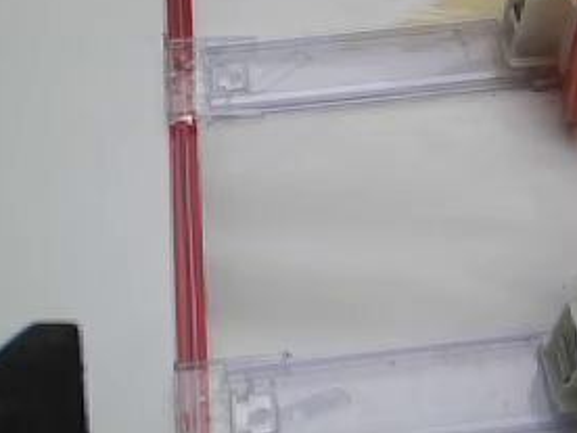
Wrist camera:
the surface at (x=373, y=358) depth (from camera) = 33 cm.
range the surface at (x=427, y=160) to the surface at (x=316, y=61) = 6 cm.
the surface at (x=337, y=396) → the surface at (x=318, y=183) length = 8 cm.
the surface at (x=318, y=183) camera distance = 36 cm.
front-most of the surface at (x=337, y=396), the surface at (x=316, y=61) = The surface at (x=337, y=396).
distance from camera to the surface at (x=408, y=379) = 32 cm.
